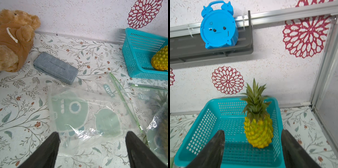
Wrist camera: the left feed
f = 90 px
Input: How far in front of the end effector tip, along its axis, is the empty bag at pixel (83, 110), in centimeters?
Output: 20.6 cm
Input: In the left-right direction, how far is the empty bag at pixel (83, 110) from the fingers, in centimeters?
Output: left by 4.3 cm
